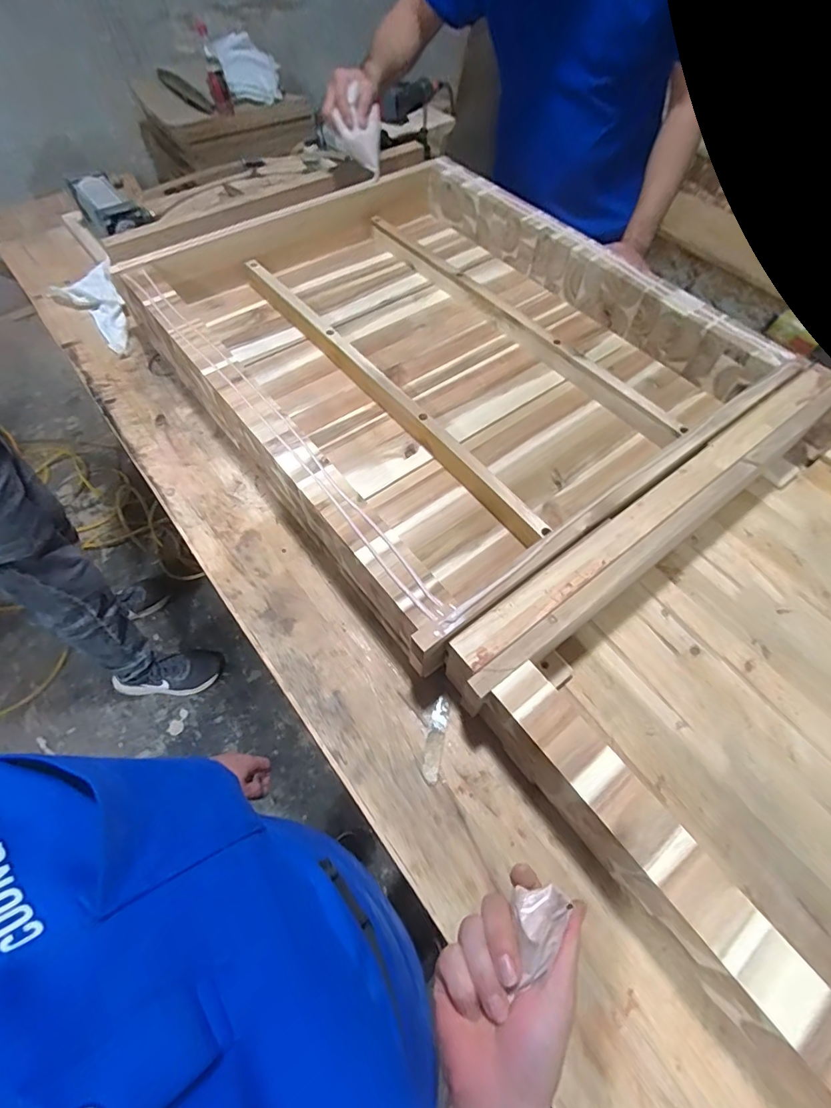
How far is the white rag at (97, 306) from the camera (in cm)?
90.1
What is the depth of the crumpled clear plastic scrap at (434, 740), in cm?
53.7
